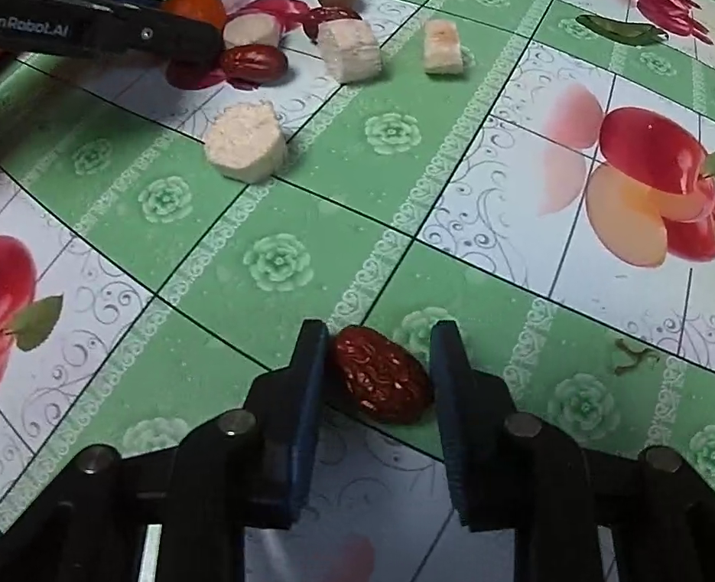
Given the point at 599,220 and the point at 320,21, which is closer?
the point at 599,220

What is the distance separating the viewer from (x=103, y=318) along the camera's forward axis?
0.135 metres

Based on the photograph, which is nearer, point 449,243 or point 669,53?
point 449,243

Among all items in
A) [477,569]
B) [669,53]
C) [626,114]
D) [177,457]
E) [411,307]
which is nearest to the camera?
[177,457]

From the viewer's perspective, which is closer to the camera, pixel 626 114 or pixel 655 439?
pixel 655 439

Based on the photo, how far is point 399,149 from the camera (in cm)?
16.3

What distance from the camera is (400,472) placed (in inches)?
4.51

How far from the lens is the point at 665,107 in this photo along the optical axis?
0.174m

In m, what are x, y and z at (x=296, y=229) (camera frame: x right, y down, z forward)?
(-0.020, -0.019, 0.149)

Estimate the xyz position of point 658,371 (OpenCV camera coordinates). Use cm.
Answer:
(9.1, 2.8, 12.1)

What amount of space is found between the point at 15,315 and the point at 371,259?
0.127 m

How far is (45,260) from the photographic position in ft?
0.476

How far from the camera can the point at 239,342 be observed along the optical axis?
132 millimetres

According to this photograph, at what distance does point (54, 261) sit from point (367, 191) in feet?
0.381

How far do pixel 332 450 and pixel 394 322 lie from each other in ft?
0.131

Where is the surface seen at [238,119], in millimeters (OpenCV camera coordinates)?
(-42, -58, 150)

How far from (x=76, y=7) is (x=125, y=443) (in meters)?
0.131

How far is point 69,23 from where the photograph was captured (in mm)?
109

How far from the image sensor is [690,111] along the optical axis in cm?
17.3

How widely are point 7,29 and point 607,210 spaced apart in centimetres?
21.0

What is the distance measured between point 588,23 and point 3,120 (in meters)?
0.321

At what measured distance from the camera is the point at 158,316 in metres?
0.136

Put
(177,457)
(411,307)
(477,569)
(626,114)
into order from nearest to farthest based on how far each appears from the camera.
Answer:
(177,457) < (477,569) < (411,307) < (626,114)
